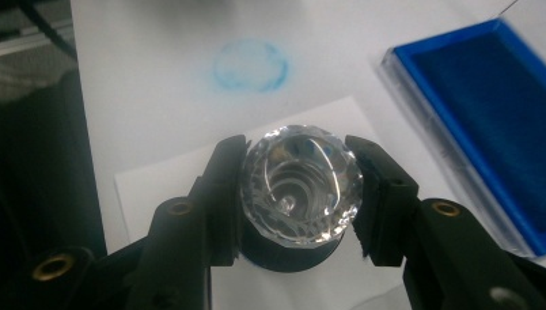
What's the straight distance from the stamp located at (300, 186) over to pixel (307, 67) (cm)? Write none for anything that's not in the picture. 12.8 cm
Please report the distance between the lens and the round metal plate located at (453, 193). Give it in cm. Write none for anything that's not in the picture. none
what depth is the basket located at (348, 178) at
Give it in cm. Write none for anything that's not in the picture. none
